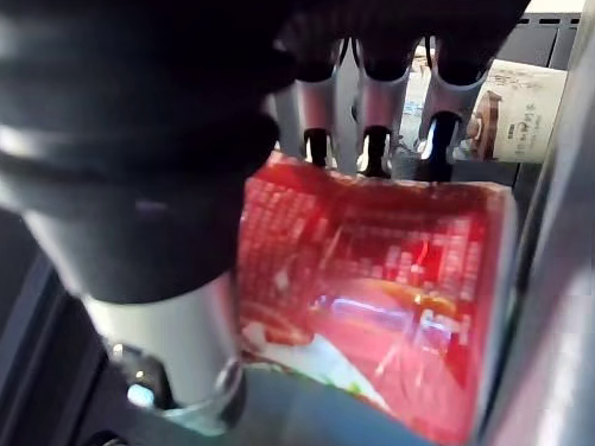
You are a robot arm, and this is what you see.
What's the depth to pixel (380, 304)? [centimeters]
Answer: Around 8.7 centimeters.
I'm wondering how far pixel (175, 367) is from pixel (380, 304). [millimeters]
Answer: I get 48 millimeters.
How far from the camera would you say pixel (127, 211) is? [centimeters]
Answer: Roughly 5.6 centimeters.
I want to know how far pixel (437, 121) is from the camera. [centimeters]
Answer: Looks like 13.1 centimeters.
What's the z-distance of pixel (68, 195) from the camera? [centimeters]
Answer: Maybe 5.3 centimeters.
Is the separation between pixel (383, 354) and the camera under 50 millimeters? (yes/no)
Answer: no
